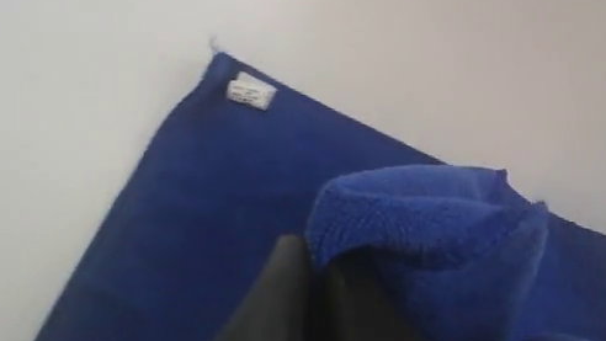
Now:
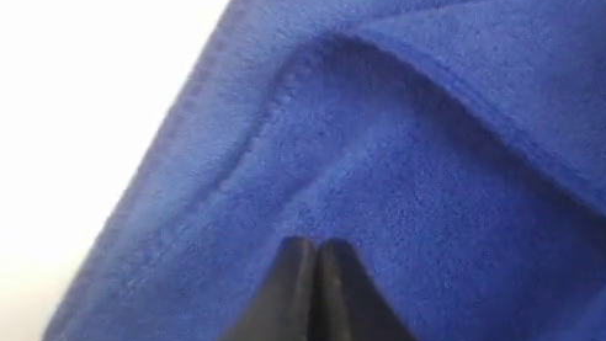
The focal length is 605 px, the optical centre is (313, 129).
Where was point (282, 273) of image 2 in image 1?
on the gripper
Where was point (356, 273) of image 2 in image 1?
on the gripper
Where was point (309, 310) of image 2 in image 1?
on the gripper
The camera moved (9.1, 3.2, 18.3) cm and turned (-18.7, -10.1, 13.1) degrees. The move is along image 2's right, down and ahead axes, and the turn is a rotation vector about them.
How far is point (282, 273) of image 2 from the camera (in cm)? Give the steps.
Match in image 1: it moves with the camera, so can't triangulate
Estimated depth ≈ 9.9 cm
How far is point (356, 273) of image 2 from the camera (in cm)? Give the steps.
Match in image 1: it moves with the camera, so can't triangulate
Estimated depth ≈ 10.0 cm
